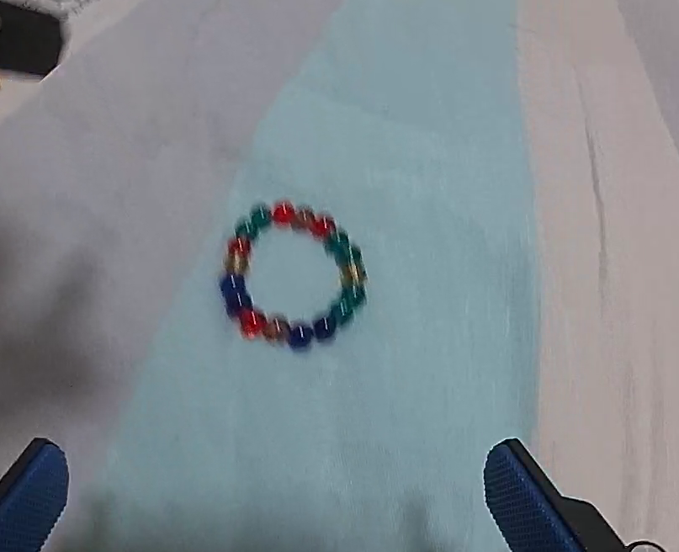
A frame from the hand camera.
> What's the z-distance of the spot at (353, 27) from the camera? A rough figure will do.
0.35 m
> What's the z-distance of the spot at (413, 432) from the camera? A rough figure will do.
0.18 m
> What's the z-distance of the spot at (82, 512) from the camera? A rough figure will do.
0.14 m
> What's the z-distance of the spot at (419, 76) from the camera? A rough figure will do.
0.32 m
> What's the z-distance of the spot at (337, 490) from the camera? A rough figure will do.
0.16 m
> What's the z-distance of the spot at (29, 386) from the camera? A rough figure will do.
0.16 m
